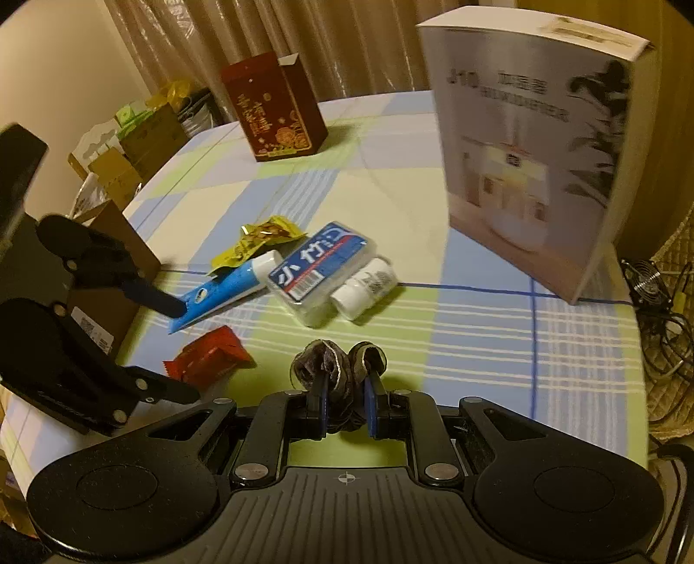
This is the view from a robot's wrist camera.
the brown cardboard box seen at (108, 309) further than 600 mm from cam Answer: Nope.
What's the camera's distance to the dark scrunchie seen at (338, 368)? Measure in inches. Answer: About 5.1 in.
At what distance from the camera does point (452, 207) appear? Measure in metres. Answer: About 0.263 m.
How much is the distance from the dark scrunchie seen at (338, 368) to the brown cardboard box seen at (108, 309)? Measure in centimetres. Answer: About 31.8 cm.
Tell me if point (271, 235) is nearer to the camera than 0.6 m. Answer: Yep.
